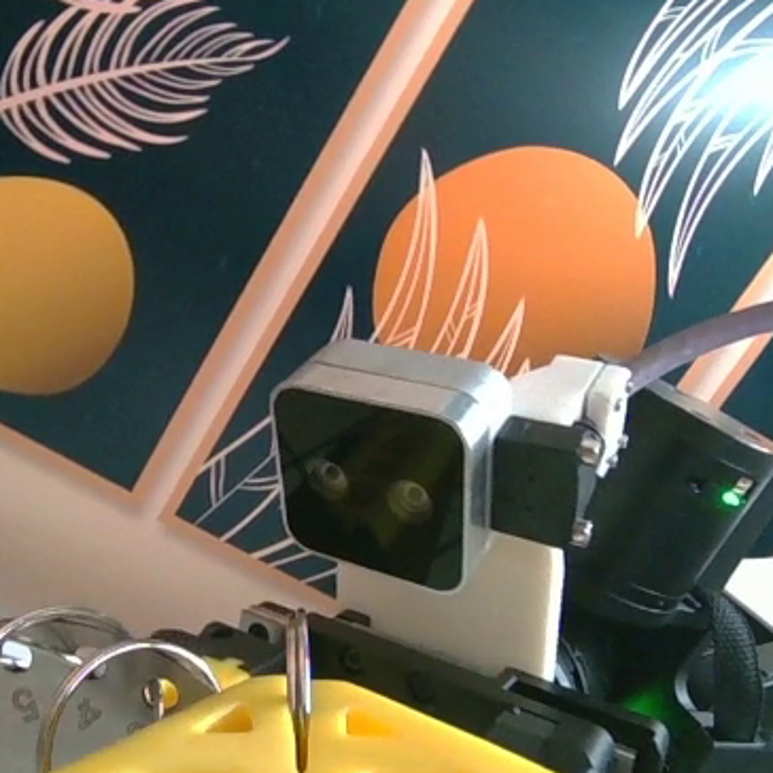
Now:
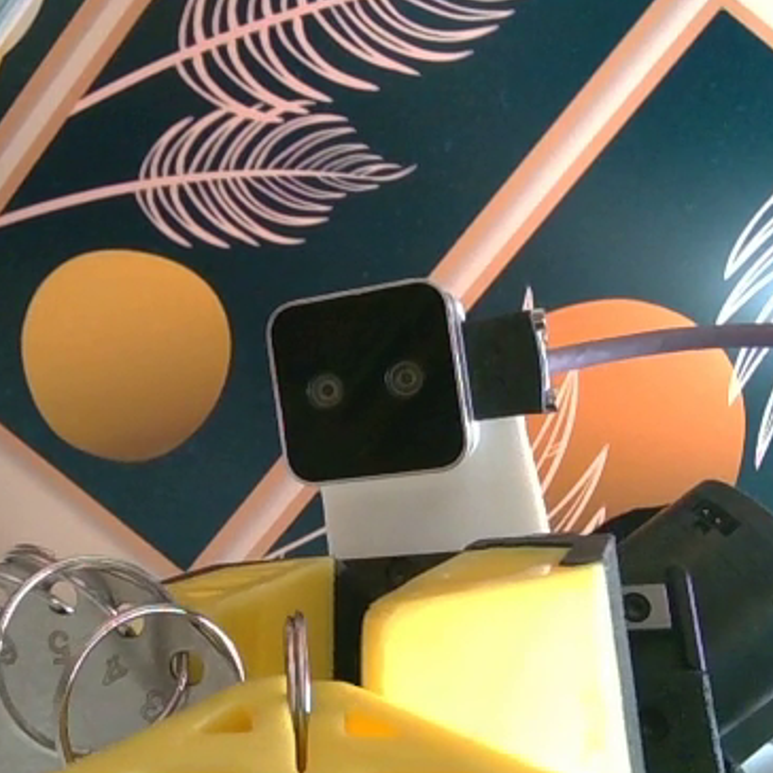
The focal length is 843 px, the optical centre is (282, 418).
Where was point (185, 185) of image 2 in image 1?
[51, 97]
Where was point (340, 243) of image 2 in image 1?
[225, 133]
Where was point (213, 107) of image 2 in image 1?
[63, 5]
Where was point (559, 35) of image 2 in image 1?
out of view
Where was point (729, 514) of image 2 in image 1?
moved
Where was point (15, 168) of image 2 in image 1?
out of view
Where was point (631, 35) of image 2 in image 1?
out of view
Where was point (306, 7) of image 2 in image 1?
out of view
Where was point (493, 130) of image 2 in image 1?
out of view
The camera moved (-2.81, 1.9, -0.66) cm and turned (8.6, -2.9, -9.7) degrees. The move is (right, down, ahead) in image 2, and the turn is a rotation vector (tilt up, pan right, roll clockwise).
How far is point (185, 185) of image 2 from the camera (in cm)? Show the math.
In image 1: (51, 97)
Lens distortion: small
Corrected for the turn = (51, 97) rotated by (-8.6, 2.9, 9.7) degrees = (149, 209)
Shift in x = 149 − 185 = -36 px
Pixels from centre = 149 − 282 = -133 px
Depth = (focal length × move right − pixels from centre × move ahead) / shift = (843 × (-2.81) − (-133) × (-0.66)) / (-36) = (-2368.83 − 87.78) / (-36) = -2456.61 / (-36) = 68.2 cm
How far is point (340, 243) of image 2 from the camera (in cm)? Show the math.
In image 1: (225, 133)
Lens distortion: small
Corrected for the turn = (225, 133) rotated by (-8.6, 2.9, 9.7) degrees = (305, 266)
Shift in x = 305 − 340 = -35 px
Pixels from centre = 305 − 282 = 23 px
Depth = (focal length × move right − pixels from centre × move ahead) / shift = (843 × (-2.81) − 23 × (-0.66)) / (-35) = (-2368.83 − (-15.18)) / (-35) = -2353.65 / (-35) = 67.2 cm
